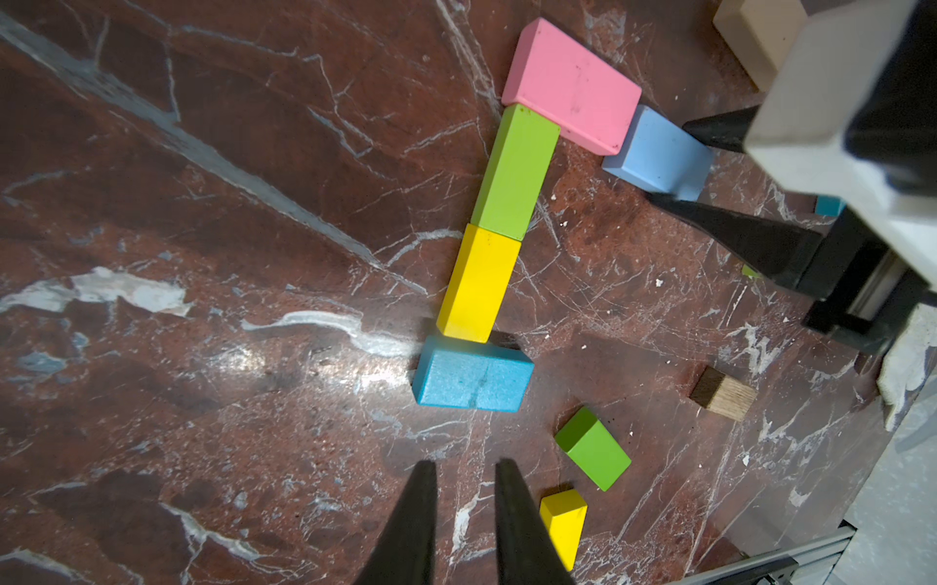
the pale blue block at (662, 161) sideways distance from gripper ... right 100 millimetres
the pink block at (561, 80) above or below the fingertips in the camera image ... above
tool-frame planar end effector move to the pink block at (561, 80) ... right 40 millimetres; up 100 millimetres
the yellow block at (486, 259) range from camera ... 152 millimetres
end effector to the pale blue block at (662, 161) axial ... 116 millimetres
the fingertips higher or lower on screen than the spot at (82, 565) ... higher
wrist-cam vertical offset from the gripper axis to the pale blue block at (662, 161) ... up 68 millimetres
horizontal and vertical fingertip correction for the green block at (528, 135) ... right 27 millimetres; up 81 millimetres
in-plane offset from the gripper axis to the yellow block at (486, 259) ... right 9 millimetres; up 32 millimetres
